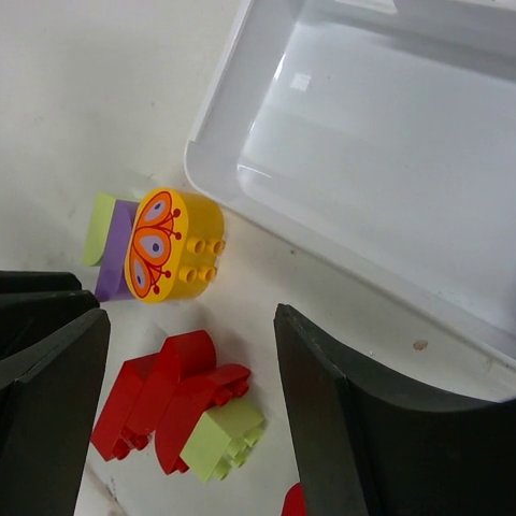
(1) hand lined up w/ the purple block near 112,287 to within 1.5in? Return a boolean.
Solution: False
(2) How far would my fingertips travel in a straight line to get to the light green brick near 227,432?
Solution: Approximately 3.2in.
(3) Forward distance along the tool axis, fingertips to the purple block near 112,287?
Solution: Approximately 2.6in.
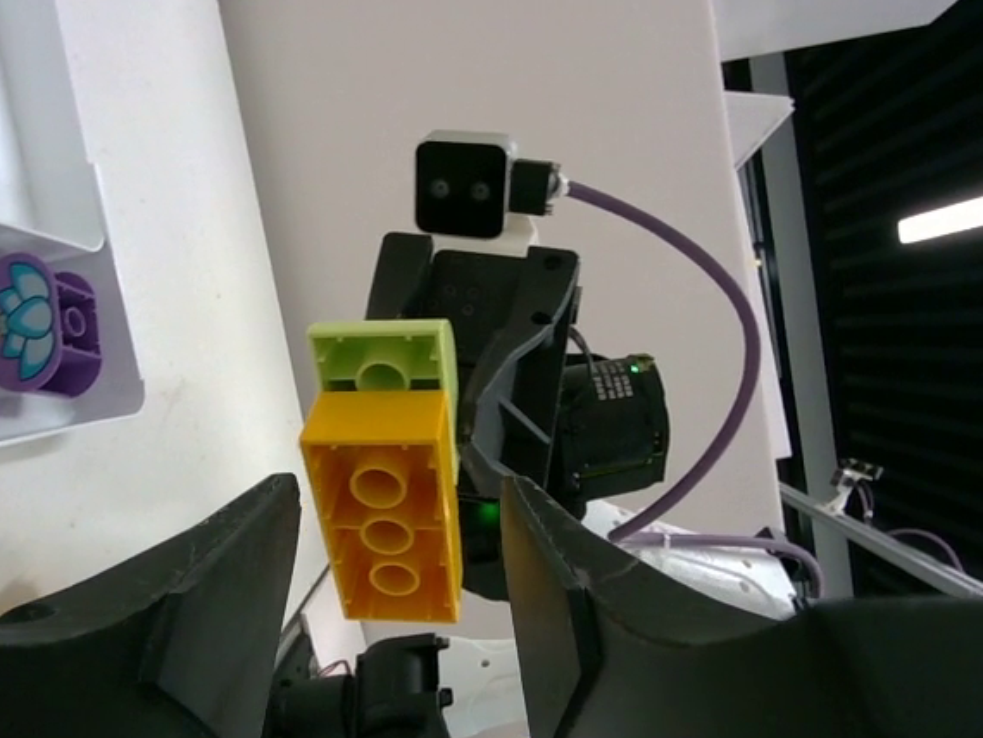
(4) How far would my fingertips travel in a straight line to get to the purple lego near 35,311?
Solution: Approximately 9.1in.
